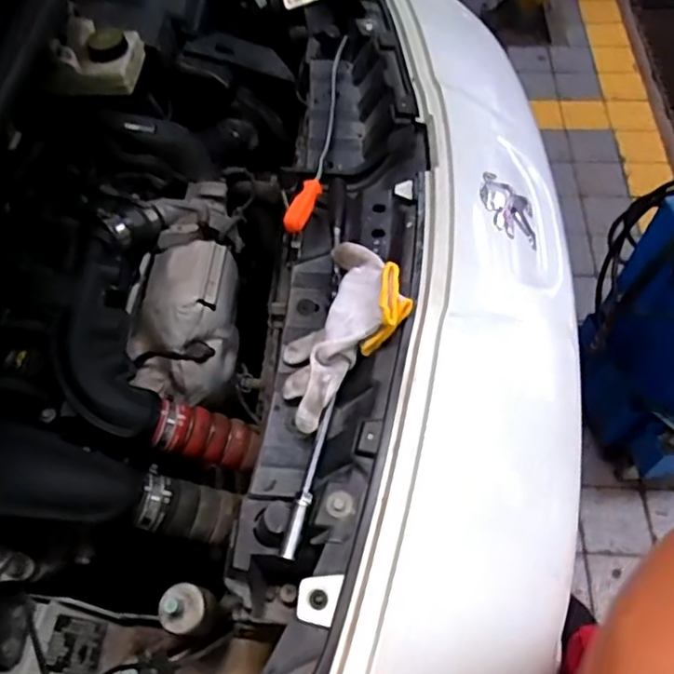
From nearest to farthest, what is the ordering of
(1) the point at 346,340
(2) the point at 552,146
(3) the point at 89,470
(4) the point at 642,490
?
1. (1) the point at 346,340
2. (3) the point at 89,470
3. (4) the point at 642,490
4. (2) the point at 552,146

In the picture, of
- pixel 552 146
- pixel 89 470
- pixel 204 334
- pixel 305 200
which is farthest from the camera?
pixel 552 146

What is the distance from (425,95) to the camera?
81.6 centimetres

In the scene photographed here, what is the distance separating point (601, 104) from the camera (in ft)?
6.971

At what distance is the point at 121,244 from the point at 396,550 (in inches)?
21.78

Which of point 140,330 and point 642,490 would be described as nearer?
point 140,330

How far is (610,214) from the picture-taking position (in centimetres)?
182.4

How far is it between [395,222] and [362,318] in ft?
0.537

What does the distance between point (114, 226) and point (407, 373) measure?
1.553 feet

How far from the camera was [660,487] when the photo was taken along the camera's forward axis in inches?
55.87

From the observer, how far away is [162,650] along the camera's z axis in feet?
2.608

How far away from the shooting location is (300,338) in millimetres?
717

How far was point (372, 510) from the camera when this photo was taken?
558 mm

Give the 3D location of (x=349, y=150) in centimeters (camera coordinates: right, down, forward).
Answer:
(1.8, -26.3, 88.4)

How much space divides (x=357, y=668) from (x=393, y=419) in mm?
213

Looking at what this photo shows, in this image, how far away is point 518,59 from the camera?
2.195 m

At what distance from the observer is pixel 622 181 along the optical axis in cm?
197.2

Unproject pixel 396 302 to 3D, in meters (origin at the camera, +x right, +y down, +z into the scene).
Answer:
(0.059, -0.035, 0.626)

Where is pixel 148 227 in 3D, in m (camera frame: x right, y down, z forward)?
(-0.259, -0.150, 0.862)

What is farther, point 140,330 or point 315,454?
point 140,330

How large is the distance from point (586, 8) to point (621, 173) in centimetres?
80.2

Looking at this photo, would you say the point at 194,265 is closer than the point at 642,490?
Yes

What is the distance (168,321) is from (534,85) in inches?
72.21
